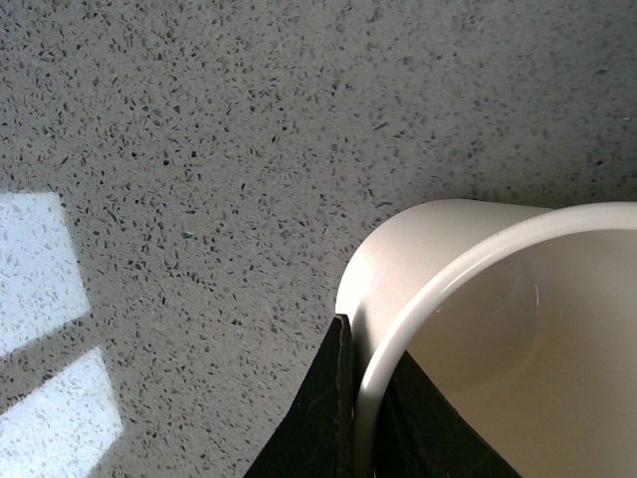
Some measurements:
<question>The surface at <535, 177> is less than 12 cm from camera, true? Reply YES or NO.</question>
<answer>NO</answer>
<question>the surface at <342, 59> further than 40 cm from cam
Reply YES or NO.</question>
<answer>NO</answer>
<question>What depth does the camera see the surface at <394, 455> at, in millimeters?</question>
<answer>Looks like 65 mm.</answer>
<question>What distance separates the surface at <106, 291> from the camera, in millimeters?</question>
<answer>Its depth is about 164 mm.</answer>
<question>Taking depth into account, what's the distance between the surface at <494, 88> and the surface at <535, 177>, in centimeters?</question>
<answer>Somewhere around 4.1 cm.</answer>
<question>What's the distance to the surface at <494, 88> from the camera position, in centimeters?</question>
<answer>Roughly 15.9 cm from the viewpoint.</answer>
